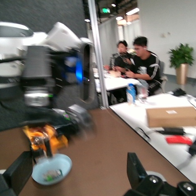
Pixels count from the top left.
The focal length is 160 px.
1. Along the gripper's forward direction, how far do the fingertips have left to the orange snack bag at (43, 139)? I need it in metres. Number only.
0.027
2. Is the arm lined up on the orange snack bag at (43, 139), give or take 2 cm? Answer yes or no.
No
